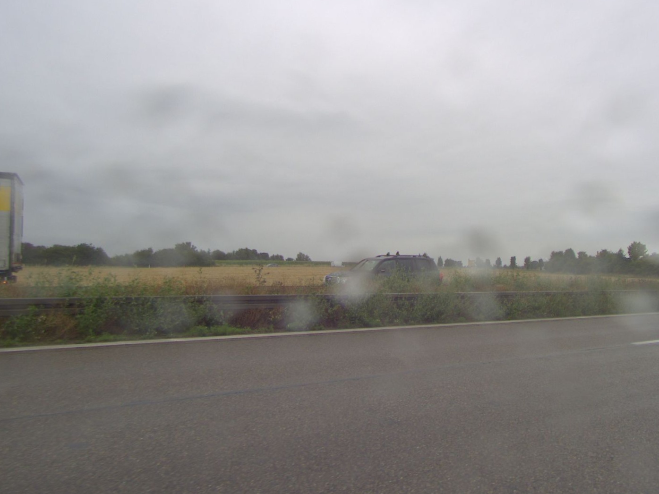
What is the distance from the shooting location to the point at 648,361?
714 cm

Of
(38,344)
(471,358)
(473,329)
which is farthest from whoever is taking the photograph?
(473,329)

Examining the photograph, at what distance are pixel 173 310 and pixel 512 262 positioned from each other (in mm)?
10597

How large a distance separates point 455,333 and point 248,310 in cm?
456

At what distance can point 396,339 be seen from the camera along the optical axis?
8633 millimetres

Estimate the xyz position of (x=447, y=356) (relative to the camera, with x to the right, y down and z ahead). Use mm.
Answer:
(1868, 1671, 7240)

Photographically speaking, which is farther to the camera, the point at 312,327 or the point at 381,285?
the point at 381,285

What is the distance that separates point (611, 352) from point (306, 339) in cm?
537

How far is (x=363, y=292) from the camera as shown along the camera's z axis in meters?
11.5

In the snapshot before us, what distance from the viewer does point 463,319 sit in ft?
40.3

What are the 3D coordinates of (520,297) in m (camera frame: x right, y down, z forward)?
(5.82, 1.48, 13.88)

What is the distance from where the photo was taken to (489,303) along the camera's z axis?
13218mm

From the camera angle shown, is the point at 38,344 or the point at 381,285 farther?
the point at 381,285

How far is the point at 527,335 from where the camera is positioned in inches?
372

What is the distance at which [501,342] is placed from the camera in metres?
8.61

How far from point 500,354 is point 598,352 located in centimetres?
192

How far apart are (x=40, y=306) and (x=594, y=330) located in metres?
11.5

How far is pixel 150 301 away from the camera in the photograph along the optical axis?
921 centimetres

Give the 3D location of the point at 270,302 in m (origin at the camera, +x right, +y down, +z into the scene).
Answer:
(-1.31, 1.22, 10.53)

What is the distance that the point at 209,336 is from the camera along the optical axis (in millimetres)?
9126

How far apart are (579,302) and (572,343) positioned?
7442 millimetres

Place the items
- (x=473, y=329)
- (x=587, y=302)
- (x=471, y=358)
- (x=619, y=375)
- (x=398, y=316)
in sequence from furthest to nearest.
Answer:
1. (x=587, y=302)
2. (x=398, y=316)
3. (x=473, y=329)
4. (x=471, y=358)
5. (x=619, y=375)

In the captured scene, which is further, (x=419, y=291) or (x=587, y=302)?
(x=587, y=302)
